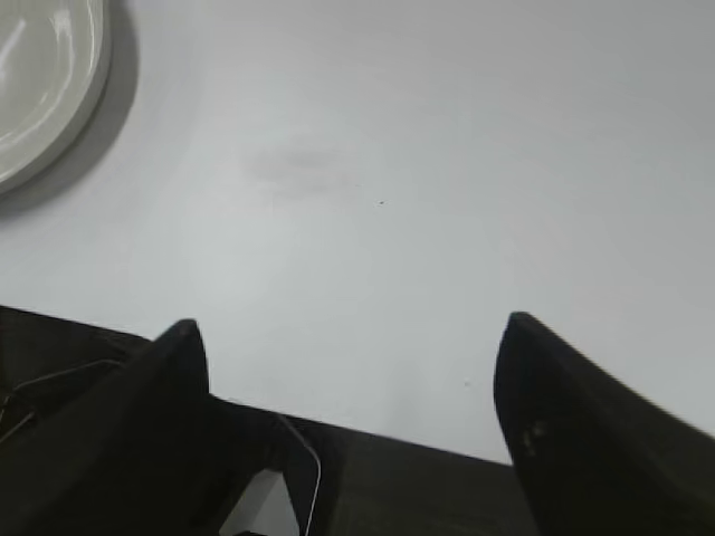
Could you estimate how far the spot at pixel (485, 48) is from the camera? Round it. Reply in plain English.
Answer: From the lens, the spot at pixel (485, 48) is about 0.32 meters away.
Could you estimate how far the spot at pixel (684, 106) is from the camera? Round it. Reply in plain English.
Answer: From the lens, the spot at pixel (684, 106) is about 0.31 meters away.
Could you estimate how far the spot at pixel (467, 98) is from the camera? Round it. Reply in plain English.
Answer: From the lens, the spot at pixel (467, 98) is about 0.31 meters away.
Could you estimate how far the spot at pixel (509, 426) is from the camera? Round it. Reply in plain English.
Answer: From the lens, the spot at pixel (509, 426) is about 0.11 meters away.
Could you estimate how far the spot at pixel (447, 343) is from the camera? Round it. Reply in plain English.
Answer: From the lens, the spot at pixel (447, 343) is about 0.29 meters away.
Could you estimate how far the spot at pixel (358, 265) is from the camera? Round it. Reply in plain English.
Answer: From the lens, the spot at pixel (358, 265) is about 0.30 meters away.
